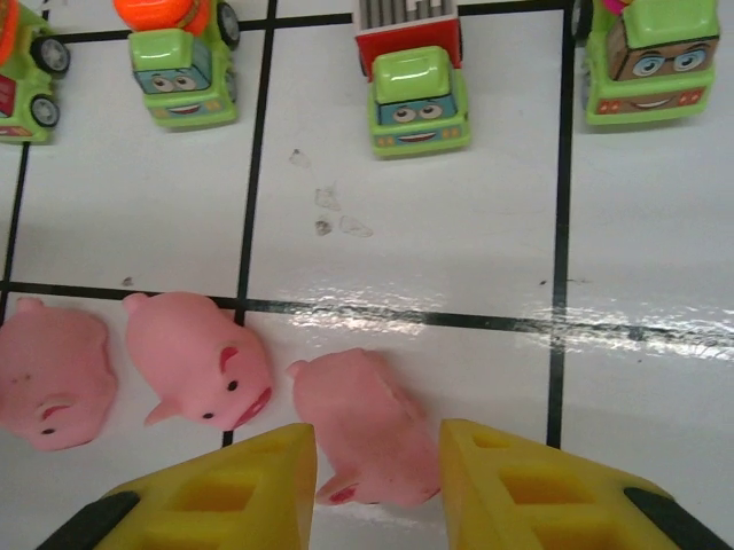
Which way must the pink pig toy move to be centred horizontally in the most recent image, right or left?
right
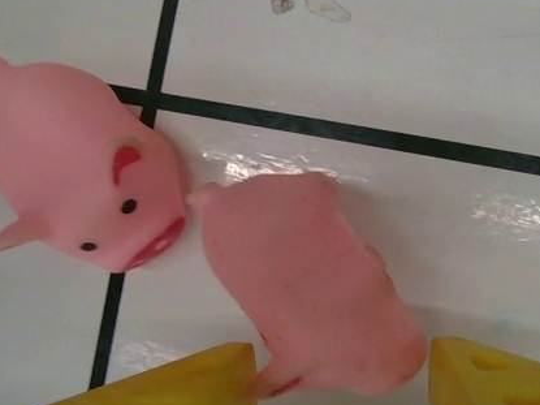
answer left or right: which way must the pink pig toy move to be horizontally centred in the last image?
right
